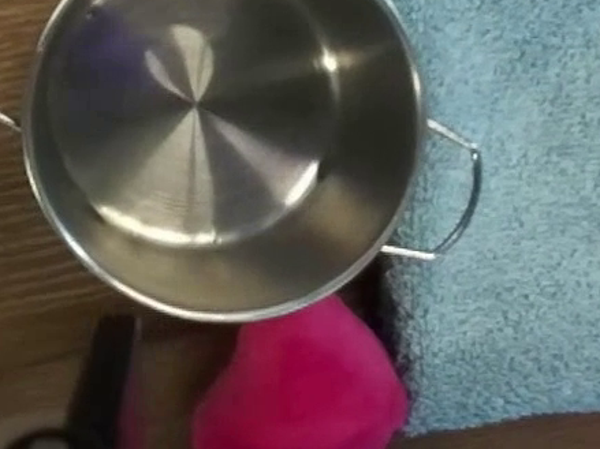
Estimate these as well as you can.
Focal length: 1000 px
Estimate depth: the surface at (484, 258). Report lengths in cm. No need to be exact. Close to 30 cm.
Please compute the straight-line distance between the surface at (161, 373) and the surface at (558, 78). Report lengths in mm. ~151 mm
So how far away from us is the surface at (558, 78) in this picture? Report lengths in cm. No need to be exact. Looks like 29 cm.
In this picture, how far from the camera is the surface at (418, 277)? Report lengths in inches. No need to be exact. Around 11 in.
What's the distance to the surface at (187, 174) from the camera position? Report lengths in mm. That's 300 mm.
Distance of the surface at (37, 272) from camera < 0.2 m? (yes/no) No.
